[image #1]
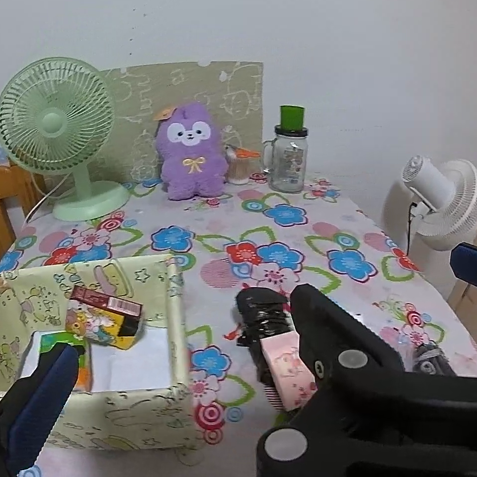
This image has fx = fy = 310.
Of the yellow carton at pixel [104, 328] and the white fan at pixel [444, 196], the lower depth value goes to the yellow carton.
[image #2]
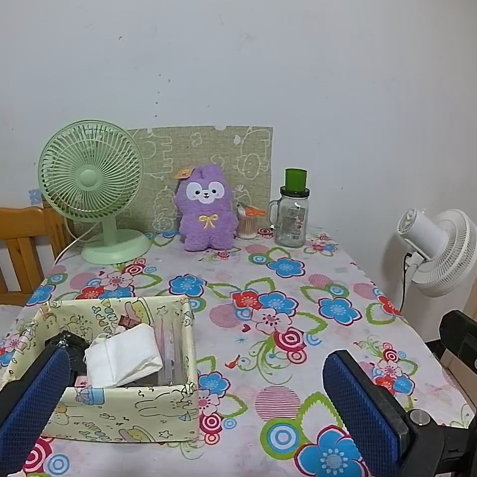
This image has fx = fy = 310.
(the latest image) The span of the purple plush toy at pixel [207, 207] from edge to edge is 13.3 cm.
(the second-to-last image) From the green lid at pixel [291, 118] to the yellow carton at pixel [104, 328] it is 52.5 cm.
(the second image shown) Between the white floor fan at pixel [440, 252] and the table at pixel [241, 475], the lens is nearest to the table.
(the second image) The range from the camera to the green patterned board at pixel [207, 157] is 77.0 cm.
